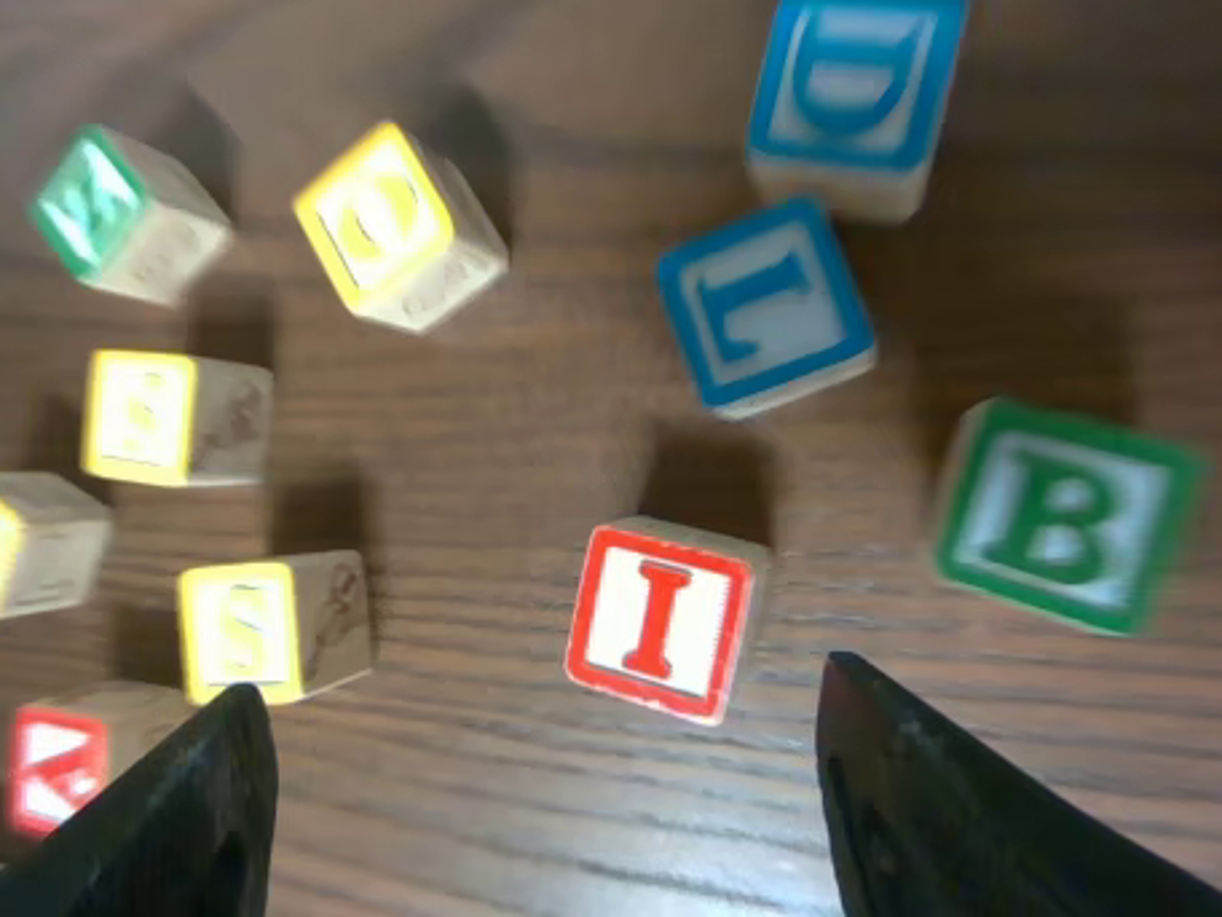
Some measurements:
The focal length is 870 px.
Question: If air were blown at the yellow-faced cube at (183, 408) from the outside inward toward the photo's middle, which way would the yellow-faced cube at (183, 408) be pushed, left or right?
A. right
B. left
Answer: A.

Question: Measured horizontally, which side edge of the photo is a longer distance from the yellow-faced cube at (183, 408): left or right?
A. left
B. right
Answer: B.

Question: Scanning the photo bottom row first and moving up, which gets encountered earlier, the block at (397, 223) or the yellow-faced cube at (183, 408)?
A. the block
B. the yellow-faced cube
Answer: B.

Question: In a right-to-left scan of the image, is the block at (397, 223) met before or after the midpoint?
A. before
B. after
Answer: B.

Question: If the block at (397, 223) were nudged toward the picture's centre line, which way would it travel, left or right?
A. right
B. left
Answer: A.

